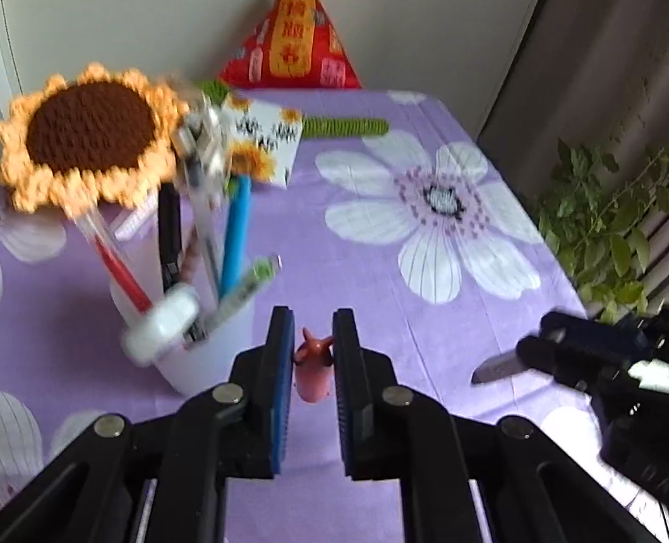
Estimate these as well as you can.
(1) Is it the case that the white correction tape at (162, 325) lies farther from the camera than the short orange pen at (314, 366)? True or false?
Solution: true
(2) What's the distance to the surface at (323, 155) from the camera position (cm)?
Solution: 40.1
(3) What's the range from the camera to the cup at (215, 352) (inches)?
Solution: 7.6
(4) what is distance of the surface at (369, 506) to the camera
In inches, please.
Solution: 8.7
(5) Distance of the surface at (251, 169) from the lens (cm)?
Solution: 33.5
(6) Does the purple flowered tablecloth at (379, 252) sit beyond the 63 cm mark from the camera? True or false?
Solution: false
